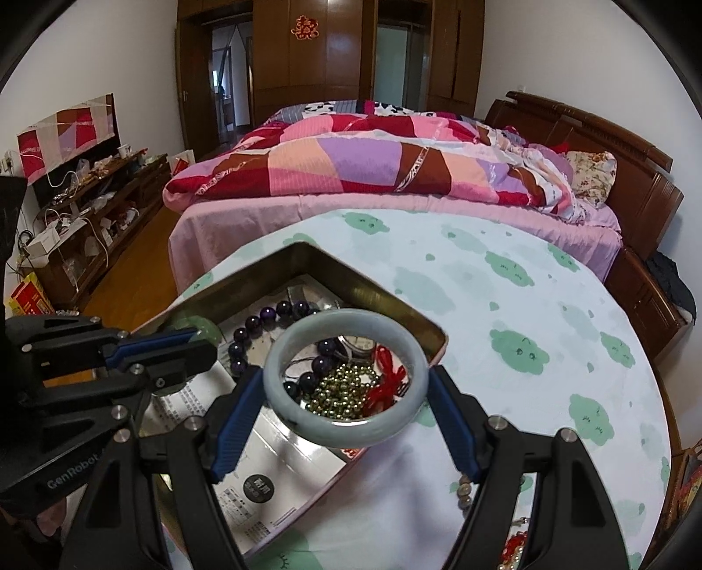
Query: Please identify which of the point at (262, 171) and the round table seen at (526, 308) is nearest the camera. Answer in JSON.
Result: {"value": "round table seen at (526, 308)"}
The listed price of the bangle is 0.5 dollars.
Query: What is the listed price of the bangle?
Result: 0.5 dollars
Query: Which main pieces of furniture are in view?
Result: A bed, a table, a wardrobe, a nightstand and a television cabinet
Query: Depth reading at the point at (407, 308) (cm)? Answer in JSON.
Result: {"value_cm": 17.9}
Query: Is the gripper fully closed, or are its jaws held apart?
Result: Its jaws are held apart
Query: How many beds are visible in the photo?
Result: One bed
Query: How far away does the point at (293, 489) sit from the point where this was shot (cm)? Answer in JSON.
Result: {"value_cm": 12.5}
